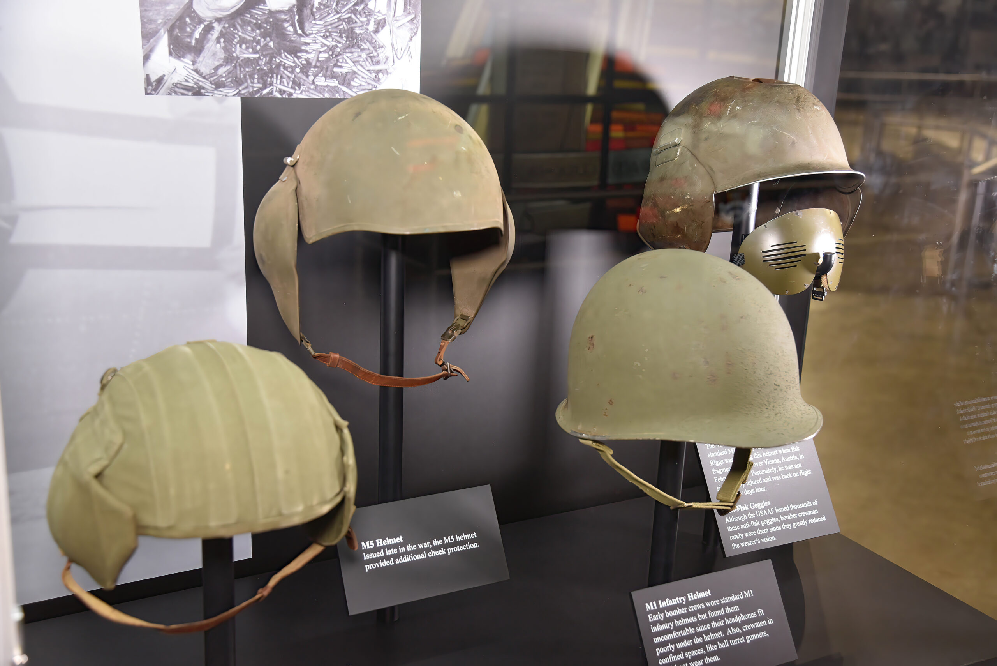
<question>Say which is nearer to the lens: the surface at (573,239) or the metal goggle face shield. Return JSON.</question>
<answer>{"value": "metal goggle face shield"}</answer>
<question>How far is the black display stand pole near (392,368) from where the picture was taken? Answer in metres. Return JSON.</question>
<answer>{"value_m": 0.967}</answer>
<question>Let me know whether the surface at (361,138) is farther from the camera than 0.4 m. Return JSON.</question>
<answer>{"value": true}</answer>
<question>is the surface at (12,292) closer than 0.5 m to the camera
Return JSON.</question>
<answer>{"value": false}</answer>
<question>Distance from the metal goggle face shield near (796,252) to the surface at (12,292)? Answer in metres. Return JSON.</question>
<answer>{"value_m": 0.828}</answer>
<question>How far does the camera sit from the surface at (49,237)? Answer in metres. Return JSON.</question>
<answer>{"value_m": 0.921}</answer>
